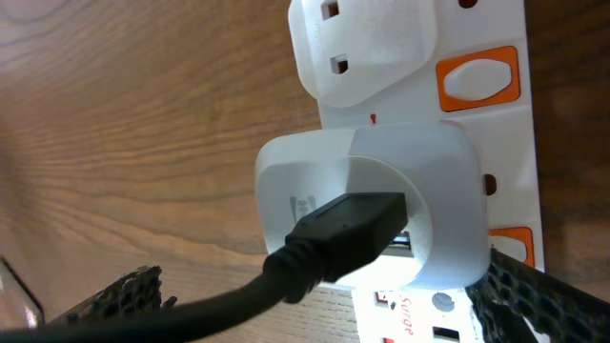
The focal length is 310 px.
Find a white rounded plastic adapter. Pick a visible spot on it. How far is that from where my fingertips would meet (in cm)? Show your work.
Where the fingertips would meet: pixel (301, 283), depth ~ 9.5 cm
White rounded plastic adapter: pixel (363, 39), depth ~ 10.1 cm
Ahead = object depth - fingertip depth = 10.1 - 9.5 = 0.6 cm
Right of the fingertips ~ 2.0 cm
Down from the fingertips ~ -7.8 cm
Distance = sqrt(ahead**2 + right**2 + down**2) = sqrt(0.6**2 + 2.0**2 + (-7.8)**2) = 8.1 cm
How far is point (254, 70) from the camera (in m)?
0.162
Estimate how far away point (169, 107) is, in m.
0.204
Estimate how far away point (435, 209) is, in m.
0.074
